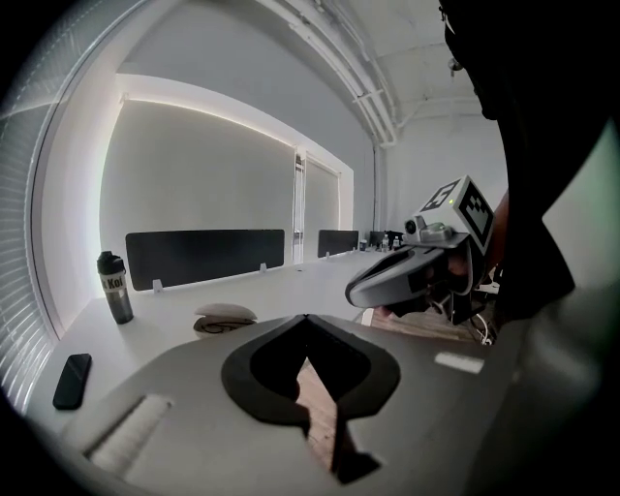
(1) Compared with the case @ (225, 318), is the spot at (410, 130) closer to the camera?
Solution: no
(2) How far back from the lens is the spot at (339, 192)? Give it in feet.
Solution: 6.4 ft
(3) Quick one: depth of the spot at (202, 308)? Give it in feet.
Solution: 1.0 ft
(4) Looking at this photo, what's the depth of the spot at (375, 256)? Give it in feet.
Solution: 5.0 ft
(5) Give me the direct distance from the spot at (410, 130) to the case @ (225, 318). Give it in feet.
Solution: 15.0 ft
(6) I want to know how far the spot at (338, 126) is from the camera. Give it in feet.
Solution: 5.1 ft
